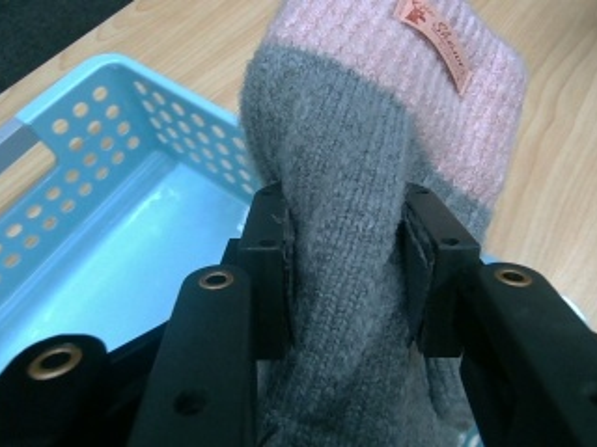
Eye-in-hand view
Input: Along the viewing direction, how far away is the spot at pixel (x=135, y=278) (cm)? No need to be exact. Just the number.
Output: 27
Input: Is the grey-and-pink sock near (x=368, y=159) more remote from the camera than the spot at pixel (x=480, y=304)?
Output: yep
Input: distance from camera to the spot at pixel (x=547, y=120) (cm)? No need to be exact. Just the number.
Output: 32
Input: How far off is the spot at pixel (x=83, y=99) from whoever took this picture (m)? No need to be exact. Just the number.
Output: 0.24
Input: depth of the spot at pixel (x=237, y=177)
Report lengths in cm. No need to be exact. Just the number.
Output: 27
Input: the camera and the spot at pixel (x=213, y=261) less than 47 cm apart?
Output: yep
